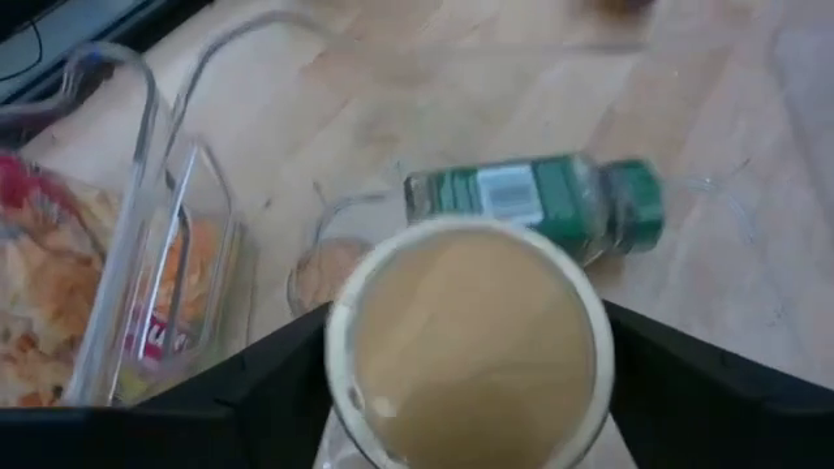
If I wanted my jaws lined up with the container at (x=433, y=364), how far would I slide sideways? Report lengths in centimetres.
Left: 0.8 cm.
Estimate the camera's range to the container at (x=433, y=364). Report lengths in centimetres.
8.1 cm.
